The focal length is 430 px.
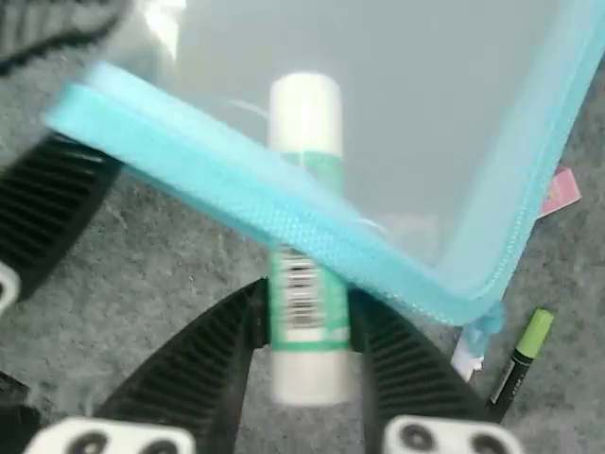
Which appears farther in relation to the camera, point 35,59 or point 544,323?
point 544,323

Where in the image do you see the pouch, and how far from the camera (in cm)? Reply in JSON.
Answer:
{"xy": [425, 85], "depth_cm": 19.0}

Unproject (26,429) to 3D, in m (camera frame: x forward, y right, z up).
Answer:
(0.241, -0.162, -0.115)

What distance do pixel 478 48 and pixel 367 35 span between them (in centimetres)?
4.9

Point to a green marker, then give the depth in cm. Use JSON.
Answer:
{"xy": [525, 355], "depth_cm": 23.1}

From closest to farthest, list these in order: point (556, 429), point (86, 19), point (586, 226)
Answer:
point (86, 19)
point (586, 226)
point (556, 429)

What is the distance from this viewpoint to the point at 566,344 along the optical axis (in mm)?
238

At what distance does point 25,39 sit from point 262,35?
0.328ft

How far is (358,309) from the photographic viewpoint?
0.115m

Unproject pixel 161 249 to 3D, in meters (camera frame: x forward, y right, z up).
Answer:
(0.212, -0.075, -0.011)

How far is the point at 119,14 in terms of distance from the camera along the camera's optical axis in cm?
17.7

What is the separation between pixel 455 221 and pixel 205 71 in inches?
5.34

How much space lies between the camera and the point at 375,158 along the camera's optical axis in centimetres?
19.9

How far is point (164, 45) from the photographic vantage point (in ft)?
0.596

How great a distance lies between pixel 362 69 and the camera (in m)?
0.187

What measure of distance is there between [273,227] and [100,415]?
0.172 feet

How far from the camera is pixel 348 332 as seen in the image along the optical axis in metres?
0.115

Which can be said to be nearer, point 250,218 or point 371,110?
point 250,218

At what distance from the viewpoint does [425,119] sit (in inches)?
7.66
